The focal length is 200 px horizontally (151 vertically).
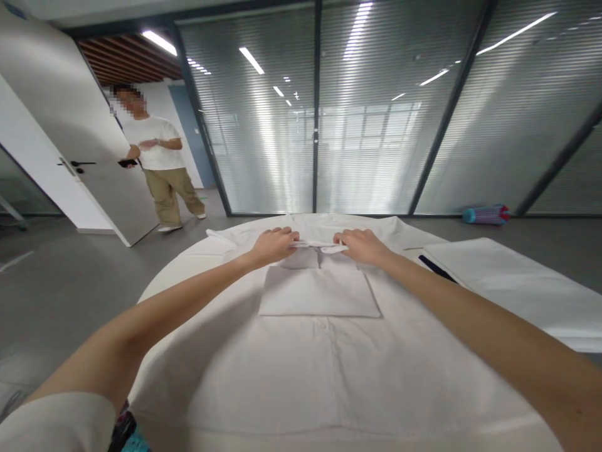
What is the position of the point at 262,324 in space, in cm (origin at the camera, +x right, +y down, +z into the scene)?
(-6.8, 22.7, 34.4)

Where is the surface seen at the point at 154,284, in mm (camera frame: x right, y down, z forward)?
(-345, 183, 445)

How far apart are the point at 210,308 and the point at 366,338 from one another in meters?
0.285

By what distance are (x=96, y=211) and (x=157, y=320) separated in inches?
97.35

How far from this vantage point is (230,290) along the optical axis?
41.5cm

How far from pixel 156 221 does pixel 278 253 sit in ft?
9.608

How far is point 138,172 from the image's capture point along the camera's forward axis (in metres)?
2.609

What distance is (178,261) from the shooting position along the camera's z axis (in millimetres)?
524

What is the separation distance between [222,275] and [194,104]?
2.221m

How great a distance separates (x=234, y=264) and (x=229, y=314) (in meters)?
0.136

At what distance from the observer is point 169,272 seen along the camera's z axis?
19.06 inches

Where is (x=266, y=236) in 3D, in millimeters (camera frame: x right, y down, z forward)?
(-74, 30, 420)

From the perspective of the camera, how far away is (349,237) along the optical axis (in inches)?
16.53

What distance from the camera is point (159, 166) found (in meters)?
1.937

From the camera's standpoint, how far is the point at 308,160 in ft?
15.714

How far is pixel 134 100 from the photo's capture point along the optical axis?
144.5cm

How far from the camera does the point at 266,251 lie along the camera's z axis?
38.6 cm
